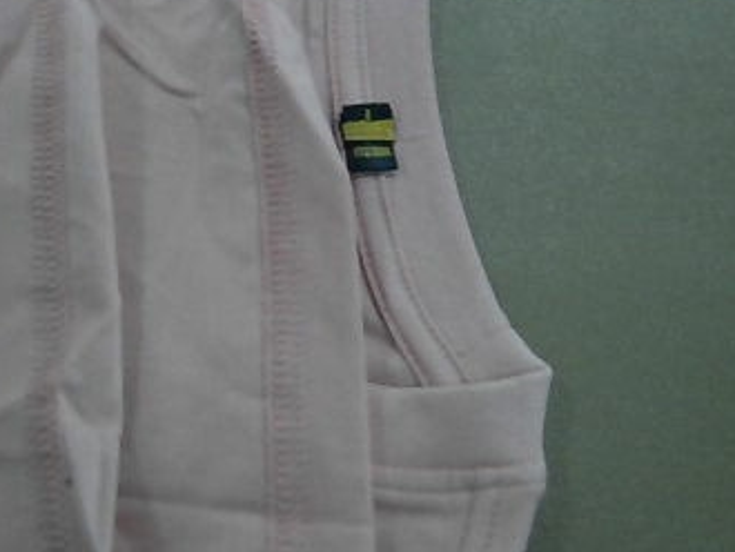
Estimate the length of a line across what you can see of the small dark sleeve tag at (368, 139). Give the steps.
Actual span ≈ 1.6 cm
Endpoints: (366, 105), (370, 172)
Span in pixels = sqrt((370 - 366)^2 + (172 - 105)^2) = 67 px
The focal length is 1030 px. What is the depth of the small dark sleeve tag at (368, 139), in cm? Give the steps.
Distance = focal length * actual span / span in pixels = 1030 * 1.6 / 67 = 24.6 cm
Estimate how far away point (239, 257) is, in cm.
22.2
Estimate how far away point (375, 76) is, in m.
0.241
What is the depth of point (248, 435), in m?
0.207
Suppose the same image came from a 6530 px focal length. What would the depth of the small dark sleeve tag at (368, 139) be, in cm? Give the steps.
Distance = focal length * actual span / span in pixels = 6530 * 1.6 / 67 = 155.9 cm
